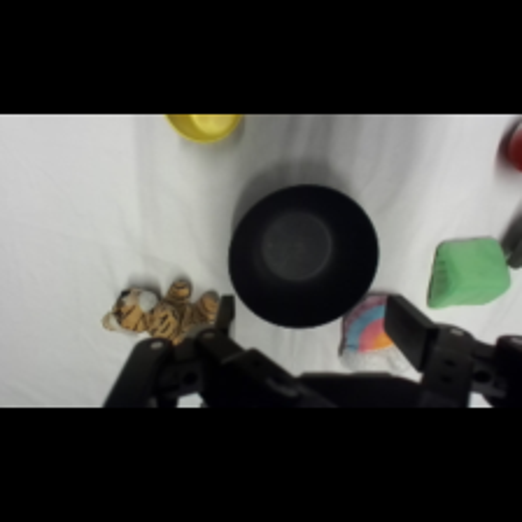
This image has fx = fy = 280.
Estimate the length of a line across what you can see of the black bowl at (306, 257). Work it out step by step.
Physical size ~ 17.8 cm
Edges: (251, 309), (354, 205)
Size in pixels = sqrt((354 - 251)**2 + (309 - 205)**2) = 146 px
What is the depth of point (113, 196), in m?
0.366
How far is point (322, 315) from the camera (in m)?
0.366
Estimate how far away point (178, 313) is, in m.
0.367
